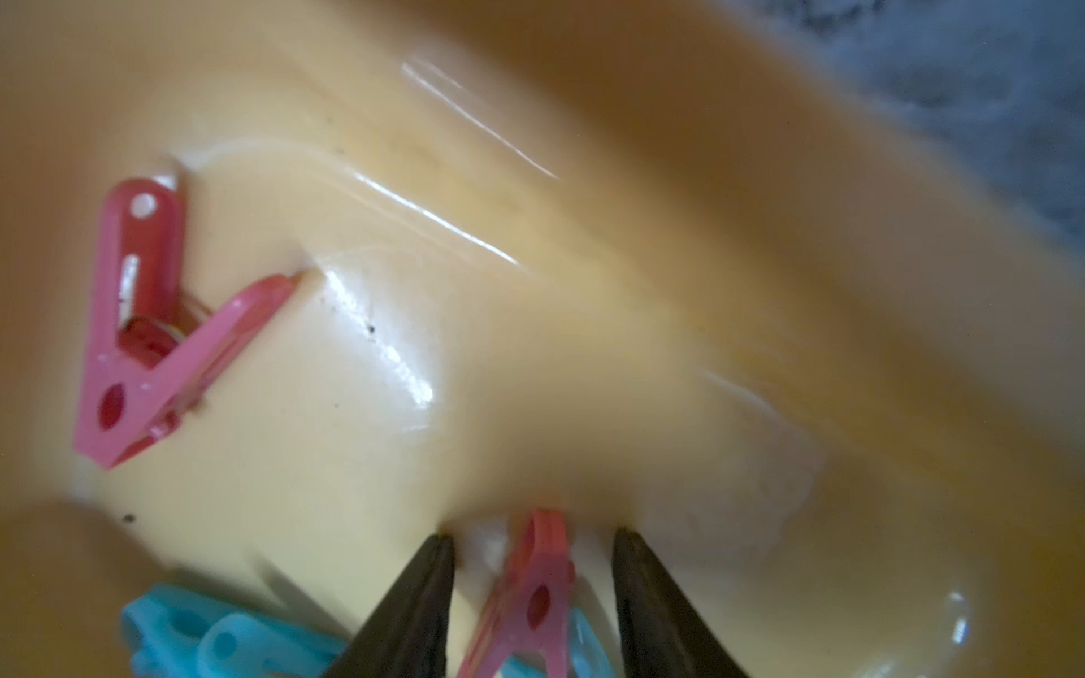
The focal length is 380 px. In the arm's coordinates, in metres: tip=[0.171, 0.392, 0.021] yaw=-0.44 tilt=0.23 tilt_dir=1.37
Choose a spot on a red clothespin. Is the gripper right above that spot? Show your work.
Red clothespin: at (539, 596)
Where the gripper would land: (537, 554)
Gap right in the image ~ 0.001 m
Gap up in the image ~ -0.002 m
Image right, in the arm's axes = (cos(yaw), sin(yaw)) = (cos(-0.44), sin(-0.44)) = (0.905, -0.426)
Image up, in the arm's axes = (-sin(yaw), cos(yaw)) = (0.426, 0.905)
Move = gap right * image right + gap up * image up = 0.001 * (0.905, -0.426) + (-0.002) * (0.426, 0.905) = (0.000, -0.002) m
Target = tip + move = (0.171, 0.392) + (0.000, -0.002) = (0.171, 0.390) m
Distance to move = sqrt(0.000**2 + (-0.002)**2) = 0.002 m
Lined up (within 0.02 m)? 0.002 < 0.02, so yes
